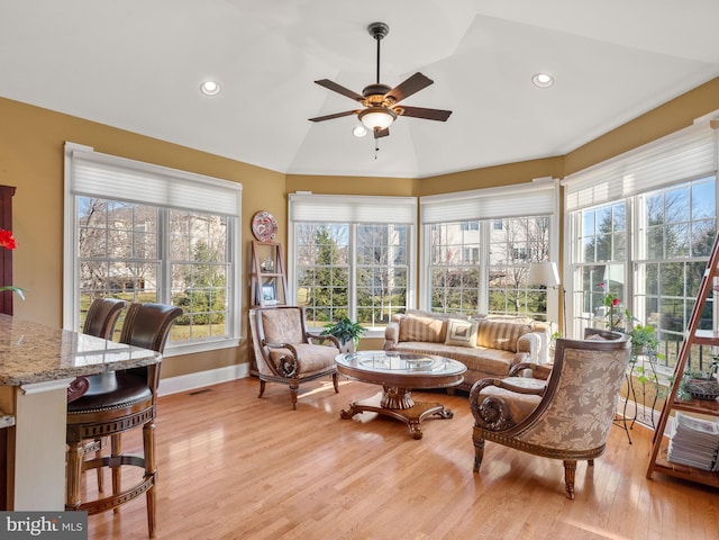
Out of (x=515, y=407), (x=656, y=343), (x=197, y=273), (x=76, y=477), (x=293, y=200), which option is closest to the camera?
(x=76, y=477)

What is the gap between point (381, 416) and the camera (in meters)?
4.00

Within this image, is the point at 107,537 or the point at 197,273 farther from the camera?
the point at 197,273

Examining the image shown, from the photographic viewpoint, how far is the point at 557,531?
223 cm

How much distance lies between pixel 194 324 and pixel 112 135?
2211 mm

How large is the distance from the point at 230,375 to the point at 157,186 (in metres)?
2.41

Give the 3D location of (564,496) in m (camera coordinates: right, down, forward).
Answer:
(1.26, 1.39, 2.59)

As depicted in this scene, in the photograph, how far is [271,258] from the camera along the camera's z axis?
5.77 metres

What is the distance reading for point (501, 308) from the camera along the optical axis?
5539mm

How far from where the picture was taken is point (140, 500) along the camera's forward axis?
2479mm

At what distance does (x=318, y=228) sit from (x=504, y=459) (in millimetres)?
3988

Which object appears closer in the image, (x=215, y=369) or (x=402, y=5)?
(x=402, y=5)

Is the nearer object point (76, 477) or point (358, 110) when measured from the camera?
point (76, 477)

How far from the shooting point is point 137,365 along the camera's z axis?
1529mm

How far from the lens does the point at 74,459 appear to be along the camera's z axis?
178cm

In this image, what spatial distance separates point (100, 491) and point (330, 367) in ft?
8.28

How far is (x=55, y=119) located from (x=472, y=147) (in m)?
4.49

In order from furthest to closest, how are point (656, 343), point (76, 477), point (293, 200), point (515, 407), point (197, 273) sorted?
point (293, 200)
point (197, 273)
point (656, 343)
point (515, 407)
point (76, 477)

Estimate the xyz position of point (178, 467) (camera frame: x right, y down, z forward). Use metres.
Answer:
(-1.24, 1.35, 2.90)

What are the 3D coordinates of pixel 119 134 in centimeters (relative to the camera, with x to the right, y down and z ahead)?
(-244, -138, 431)

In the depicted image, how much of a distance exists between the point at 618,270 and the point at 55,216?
5.38m

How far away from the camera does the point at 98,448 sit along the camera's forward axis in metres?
2.45

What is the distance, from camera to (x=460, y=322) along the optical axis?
17.1ft
